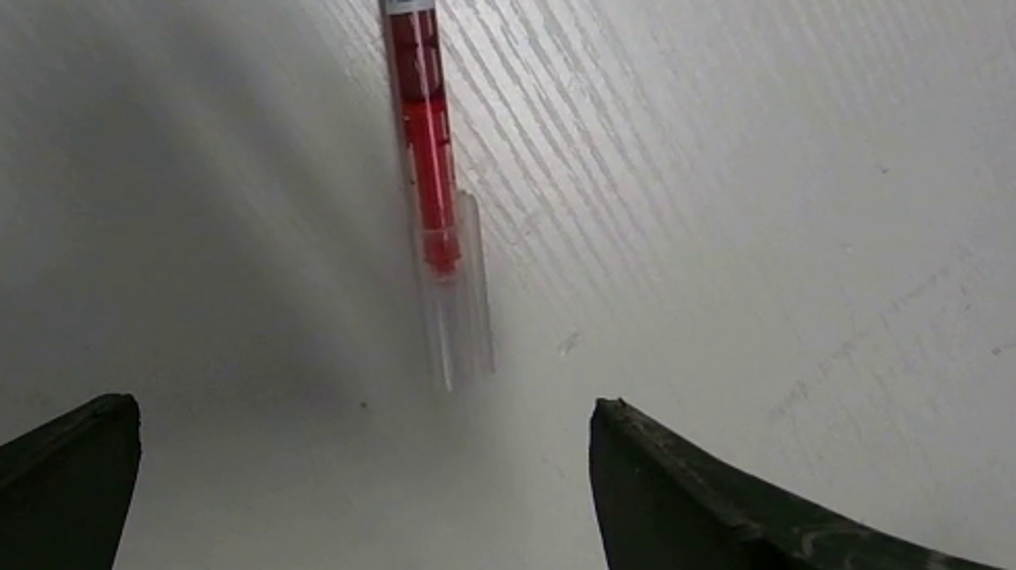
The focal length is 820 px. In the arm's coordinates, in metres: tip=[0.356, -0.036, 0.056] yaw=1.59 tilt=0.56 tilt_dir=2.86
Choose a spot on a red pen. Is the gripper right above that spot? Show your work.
Red pen: pixel (448, 235)
Going straight down, the gripper lands at: (334, 332)
Gap right in the image ~ 0.025 m
Gap up in the image ~ 0.024 m
Image right, in the arm's axes = (cos(yaw), sin(yaw)) = (cos(1.59), sin(1.59)) = (-0.019, 1.000)
Image up, in the arm's axes = (-sin(yaw), cos(yaw)) = (-1.000, -0.019)
Move = gap right * image right + gap up * image up = 0.025 * (-0.019, 1.000) + 0.024 * (-1.000, -0.019) = (-0.024, 0.025) m
Goal = tip + move = (0.356, -0.036) + (-0.024, 0.025) = (0.332, -0.011) m
Length of the move = sqrt((-0.024)**2 + 0.025**2) = 0.035 m
Lined up (within 0.02 m)? 0.035 >= 0.02, so no
